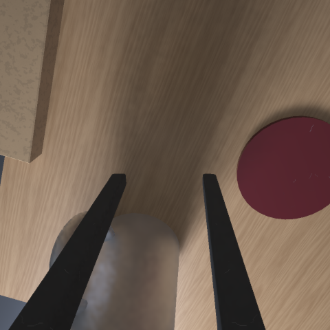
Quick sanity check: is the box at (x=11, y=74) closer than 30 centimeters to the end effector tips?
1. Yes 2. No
1

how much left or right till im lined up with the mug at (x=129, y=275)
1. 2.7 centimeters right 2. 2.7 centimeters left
2

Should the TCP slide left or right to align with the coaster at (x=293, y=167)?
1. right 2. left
1

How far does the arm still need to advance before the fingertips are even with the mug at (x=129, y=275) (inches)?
0.8 inches

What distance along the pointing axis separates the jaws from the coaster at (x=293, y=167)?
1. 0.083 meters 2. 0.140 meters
1

